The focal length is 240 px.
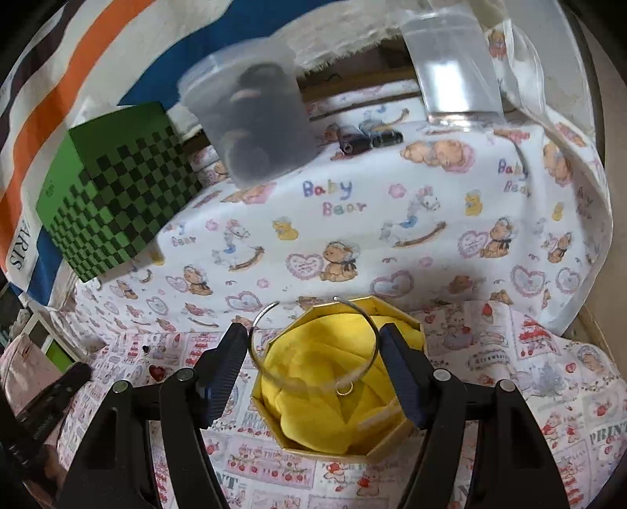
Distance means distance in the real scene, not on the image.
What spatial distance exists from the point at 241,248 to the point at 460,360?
0.635 feet

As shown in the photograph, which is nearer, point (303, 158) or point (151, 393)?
point (151, 393)

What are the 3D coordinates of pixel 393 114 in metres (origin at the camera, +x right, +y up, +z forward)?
(0.079, 0.149, 0.197)

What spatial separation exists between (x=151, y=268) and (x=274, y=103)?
193mm

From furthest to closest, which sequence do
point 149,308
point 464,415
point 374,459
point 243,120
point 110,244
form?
point 149,308 > point 110,244 > point 243,120 > point 374,459 > point 464,415

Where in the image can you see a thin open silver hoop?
[314,345]

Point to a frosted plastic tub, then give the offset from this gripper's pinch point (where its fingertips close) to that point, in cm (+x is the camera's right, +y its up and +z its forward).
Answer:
(254, 117), offset (-4.2, 13.7, 1.1)

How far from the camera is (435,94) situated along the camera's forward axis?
5.65 inches

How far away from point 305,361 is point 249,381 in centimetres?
7.0

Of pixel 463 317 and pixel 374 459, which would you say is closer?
pixel 374 459

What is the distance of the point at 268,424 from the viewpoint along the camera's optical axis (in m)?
0.129

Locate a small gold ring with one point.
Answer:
(345, 388)

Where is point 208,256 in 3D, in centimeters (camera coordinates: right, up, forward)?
(-8.8, 0.6, 18.9)

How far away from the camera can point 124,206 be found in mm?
155

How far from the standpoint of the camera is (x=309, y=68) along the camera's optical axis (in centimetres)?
16.8

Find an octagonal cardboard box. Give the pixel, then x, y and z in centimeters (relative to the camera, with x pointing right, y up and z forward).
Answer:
(341,450), at (1.5, -10.3, 10.3)

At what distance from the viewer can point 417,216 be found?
0.147m

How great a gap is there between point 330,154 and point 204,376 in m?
0.165

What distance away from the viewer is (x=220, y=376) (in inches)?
2.99

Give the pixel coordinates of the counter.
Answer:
(509, 372)

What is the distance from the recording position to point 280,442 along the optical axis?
11.5 cm

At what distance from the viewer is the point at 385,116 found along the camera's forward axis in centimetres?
19.9

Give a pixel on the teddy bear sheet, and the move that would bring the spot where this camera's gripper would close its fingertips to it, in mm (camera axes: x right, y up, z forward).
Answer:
(392,235), offset (53, 56, 30)
